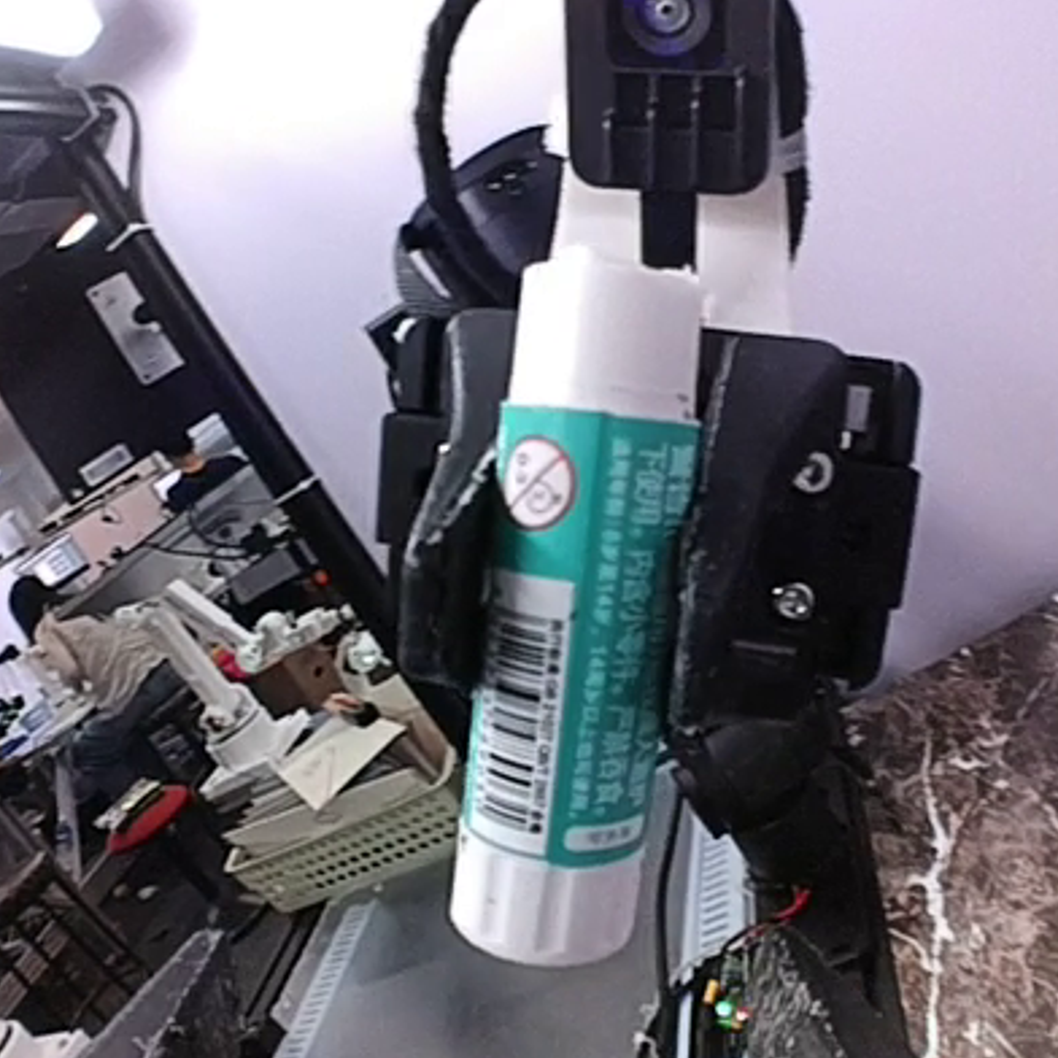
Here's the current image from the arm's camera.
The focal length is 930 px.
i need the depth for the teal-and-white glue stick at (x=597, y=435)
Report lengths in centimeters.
~9.8 centimeters
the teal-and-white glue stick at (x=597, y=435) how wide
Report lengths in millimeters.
~21 millimeters
